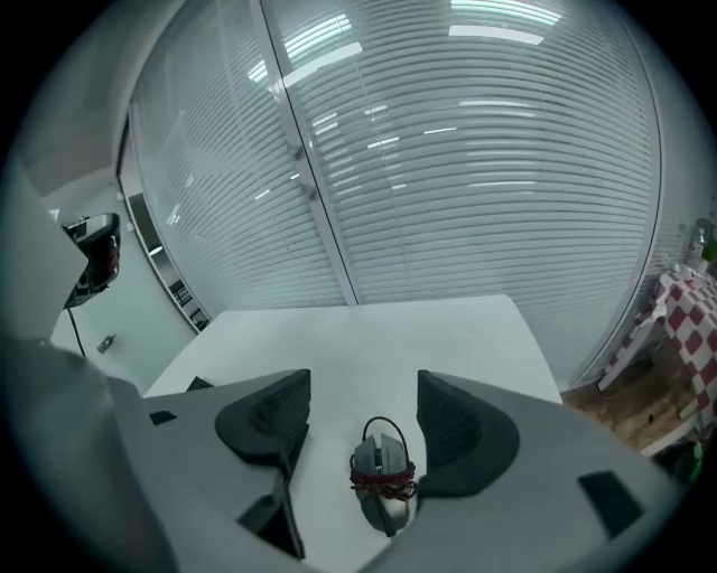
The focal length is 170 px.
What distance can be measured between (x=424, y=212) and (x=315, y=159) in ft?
0.917

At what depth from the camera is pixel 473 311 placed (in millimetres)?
325

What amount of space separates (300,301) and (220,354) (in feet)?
1.115

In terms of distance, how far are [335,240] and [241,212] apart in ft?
1.150

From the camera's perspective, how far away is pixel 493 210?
300 millimetres

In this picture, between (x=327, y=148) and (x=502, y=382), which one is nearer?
(x=502, y=382)

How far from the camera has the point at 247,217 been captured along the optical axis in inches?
18.49

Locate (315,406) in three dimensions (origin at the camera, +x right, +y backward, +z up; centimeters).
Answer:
(-7.7, -25.2, -21.3)

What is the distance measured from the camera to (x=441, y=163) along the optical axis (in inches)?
11.44

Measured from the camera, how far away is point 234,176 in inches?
15.86

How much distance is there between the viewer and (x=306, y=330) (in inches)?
17.28

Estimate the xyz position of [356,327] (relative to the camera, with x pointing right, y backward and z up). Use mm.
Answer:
(-6, -399, -102)

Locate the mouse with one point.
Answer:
(381,475)

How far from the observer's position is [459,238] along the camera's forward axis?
35.0 cm

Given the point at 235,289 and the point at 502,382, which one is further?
the point at 235,289

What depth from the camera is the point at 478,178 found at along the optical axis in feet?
0.928

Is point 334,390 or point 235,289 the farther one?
point 235,289

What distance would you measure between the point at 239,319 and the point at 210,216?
437 mm
